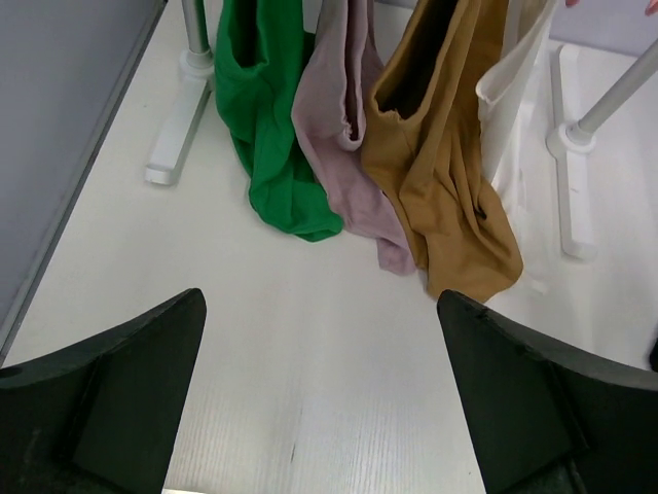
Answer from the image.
- Determine whether the spot at (346, 458) is positioned at a distance of less than 26 cm from the camera. Return a boolean.
- false
- Determine whether the spot at (104, 24) is positioned at a distance of less than 40 cm from the camera. Return a boolean.
- false
- Determine whether the spot at (12, 362) is positioned at a distance of less than 16 cm from the camera. Return a boolean.
- false
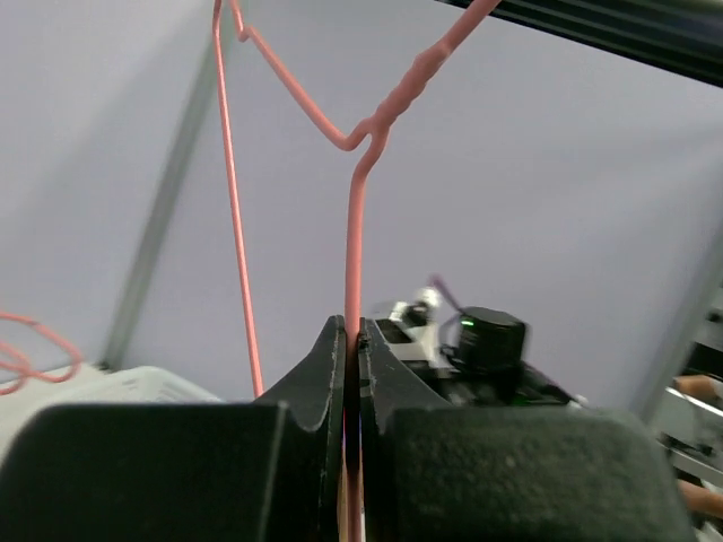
- Determine whether the spot at (27, 274) is positioned at a distance of less than 43 cm from the camera. Return a boolean.
- false
- Determine whether the spot at (70, 379) is positioned at a distance of less than 120 cm from the camera. Return a boolean.
- true
- Determine whether the spot at (268, 136) is positioned at a distance of less than 50 cm from the camera. Return a boolean.
- false
